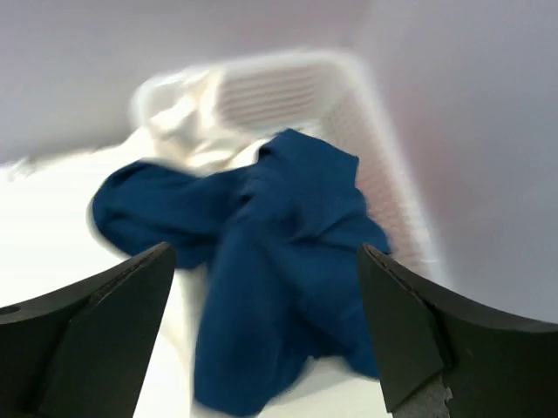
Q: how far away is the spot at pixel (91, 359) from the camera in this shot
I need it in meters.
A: About 0.085 meters
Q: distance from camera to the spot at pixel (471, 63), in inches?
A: About 10.3 inches
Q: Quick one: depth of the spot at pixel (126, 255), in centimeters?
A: About 31.4 centimeters
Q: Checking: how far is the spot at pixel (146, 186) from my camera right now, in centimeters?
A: About 30.8 centimeters
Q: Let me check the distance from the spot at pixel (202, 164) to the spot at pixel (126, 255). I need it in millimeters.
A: About 120 millimeters
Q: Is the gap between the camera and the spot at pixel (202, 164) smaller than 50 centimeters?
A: Yes
